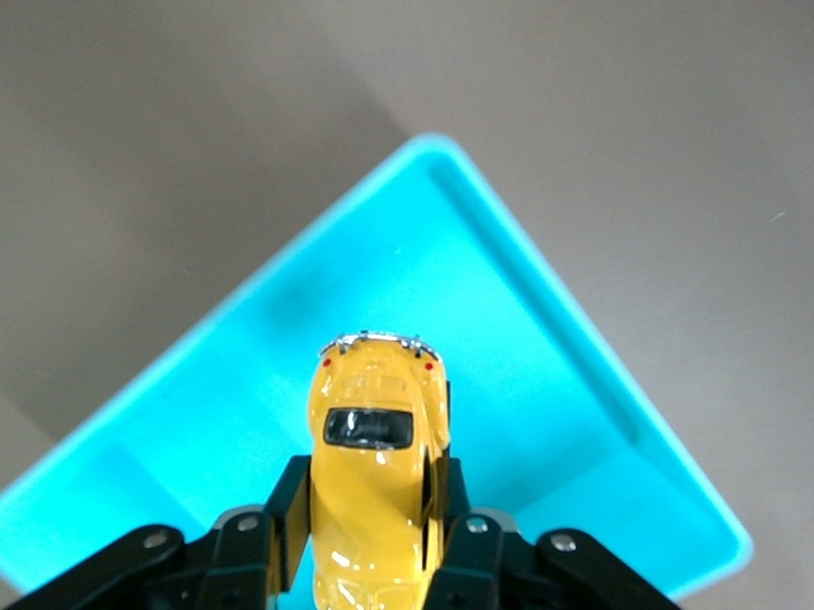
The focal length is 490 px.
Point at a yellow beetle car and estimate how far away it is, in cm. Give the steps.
Pixel: (379, 390)
Opposite edges: (310, 470), (444, 470)
Span in the image = 444 − 310 = 134 px
Physical span ≈ 3.9 cm
Distance from the camera = focal length × physical span / span in the image = 490 × 3.9 / 134 = 14.3 cm
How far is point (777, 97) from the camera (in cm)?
26.1
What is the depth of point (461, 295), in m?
0.305
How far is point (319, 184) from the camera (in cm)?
29.1
